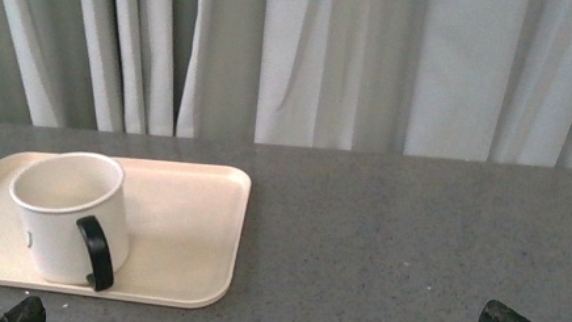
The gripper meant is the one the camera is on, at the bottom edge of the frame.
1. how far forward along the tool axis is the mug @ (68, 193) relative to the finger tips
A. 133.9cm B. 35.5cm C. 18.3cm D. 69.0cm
B
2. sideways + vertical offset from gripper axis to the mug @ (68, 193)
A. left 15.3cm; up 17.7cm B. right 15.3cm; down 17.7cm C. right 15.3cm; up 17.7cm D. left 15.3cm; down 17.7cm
D
